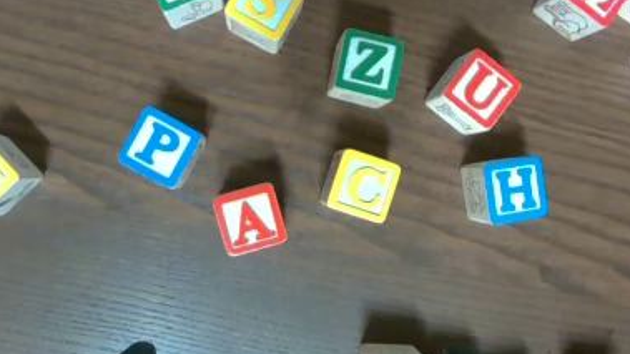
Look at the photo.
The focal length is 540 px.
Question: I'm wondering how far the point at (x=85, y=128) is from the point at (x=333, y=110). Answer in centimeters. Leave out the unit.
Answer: 13.0

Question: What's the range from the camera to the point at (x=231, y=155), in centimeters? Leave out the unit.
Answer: 28.5

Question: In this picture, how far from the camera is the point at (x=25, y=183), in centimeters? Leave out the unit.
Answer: 25.7

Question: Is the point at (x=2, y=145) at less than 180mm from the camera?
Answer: no

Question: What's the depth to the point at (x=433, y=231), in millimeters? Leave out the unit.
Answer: 297

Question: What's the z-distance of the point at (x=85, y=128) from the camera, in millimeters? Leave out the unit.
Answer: 276

